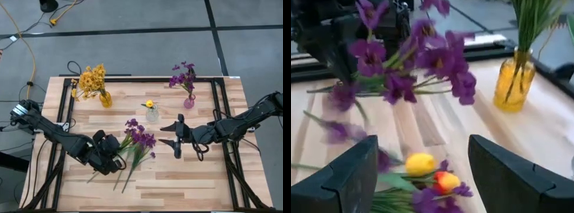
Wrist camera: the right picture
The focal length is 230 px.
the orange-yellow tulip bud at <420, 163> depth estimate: 0.35 meters
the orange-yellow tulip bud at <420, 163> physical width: 0.05 meters
